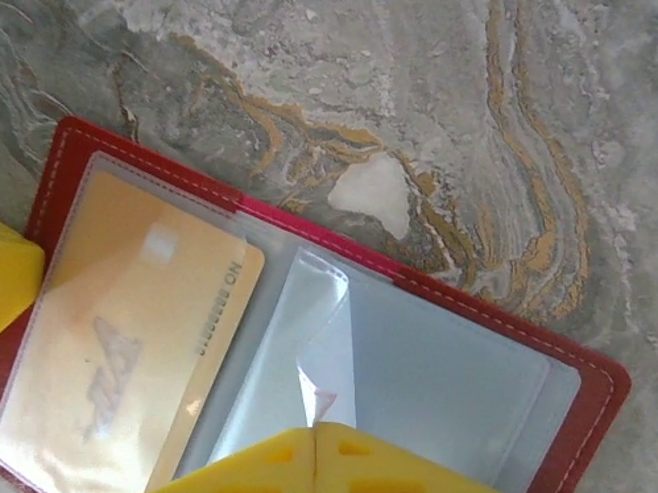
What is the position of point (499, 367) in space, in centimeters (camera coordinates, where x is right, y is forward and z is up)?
(4.1, 12.5, -2.9)

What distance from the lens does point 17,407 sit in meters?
0.143

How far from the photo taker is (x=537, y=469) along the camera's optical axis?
0.409 ft

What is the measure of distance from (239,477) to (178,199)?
0.079m

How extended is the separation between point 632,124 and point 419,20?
0.054m

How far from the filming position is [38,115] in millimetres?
143

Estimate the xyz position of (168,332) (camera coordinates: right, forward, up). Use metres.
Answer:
(-0.042, 0.131, -0.022)

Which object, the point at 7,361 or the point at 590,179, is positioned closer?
the point at 590,179

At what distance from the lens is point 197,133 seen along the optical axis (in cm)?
13.6

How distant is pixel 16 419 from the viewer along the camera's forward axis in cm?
14.3

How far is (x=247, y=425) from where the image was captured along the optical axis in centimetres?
13.1

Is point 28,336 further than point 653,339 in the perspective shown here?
Yes

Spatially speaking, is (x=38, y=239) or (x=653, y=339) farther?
(x=38, y=239)

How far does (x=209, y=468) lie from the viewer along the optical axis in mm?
74

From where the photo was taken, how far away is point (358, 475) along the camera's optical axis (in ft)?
0.235

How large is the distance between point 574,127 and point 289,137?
67 millimetres

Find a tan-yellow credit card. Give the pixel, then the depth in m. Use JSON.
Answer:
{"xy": [136, 323], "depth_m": 0.133}

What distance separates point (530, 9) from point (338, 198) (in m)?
0.062
